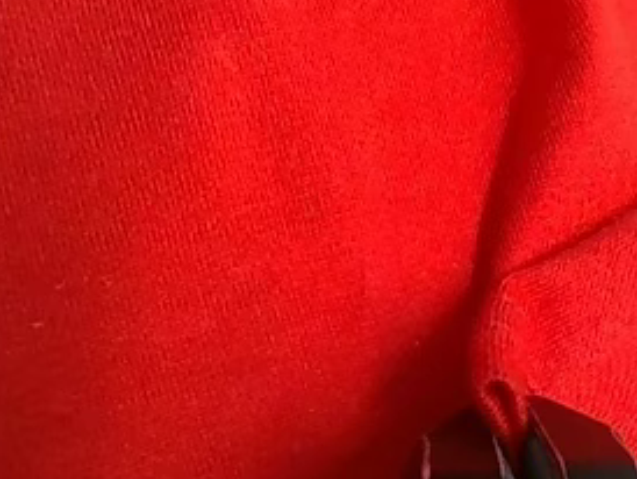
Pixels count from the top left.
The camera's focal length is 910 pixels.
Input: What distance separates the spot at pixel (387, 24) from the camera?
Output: Along the camera's viewing axis, the spot at pixel (387, 24) is 10.9 centimetres out.
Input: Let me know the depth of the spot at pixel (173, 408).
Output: The depth at the spot at pixel (173, 408) is 9.2 centimetres.
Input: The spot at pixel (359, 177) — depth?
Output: The camera's distance to the spot at pixel (359, 177) comes out to 10.2 centimetres.
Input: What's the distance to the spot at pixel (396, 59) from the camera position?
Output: The distance from the camera to the spot at pixel (396, 59) is 10.8 centimetres.
